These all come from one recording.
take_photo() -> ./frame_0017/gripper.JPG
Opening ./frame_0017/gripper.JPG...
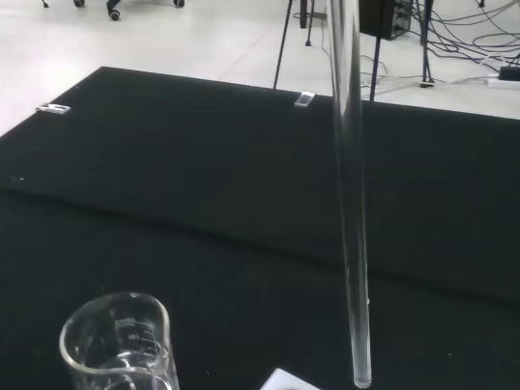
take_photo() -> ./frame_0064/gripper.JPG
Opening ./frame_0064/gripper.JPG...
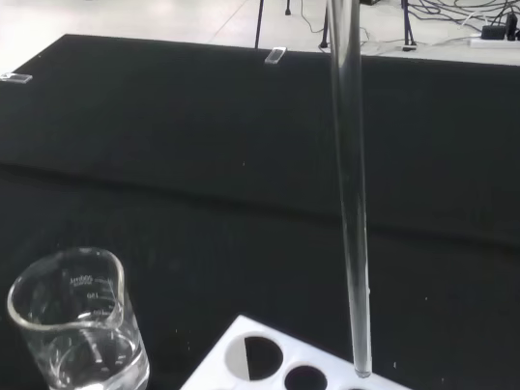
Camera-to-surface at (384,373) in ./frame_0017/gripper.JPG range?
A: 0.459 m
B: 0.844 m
A: 0.459 m
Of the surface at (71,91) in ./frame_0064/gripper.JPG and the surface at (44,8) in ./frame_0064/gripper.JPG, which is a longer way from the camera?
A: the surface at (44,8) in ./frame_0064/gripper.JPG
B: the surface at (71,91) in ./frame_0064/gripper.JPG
A: the surface at (44,8) in ./frame_0064/gripper.JPG
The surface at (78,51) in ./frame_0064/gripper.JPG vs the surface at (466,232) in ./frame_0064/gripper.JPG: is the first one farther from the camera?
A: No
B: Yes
B: Yes
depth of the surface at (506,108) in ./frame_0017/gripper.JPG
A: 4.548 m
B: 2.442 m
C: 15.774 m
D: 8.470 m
B: 2.442 m
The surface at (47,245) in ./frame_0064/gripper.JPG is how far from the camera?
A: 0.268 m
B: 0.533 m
B: 0.533 m
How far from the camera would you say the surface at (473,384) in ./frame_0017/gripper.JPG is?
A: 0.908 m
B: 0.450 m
B: 0.450 m
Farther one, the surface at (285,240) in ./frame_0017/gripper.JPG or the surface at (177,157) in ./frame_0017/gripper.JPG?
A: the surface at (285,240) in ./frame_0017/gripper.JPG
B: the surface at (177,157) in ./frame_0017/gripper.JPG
B: the surface at (177,157) in ./frame_0017/gripper.JPG
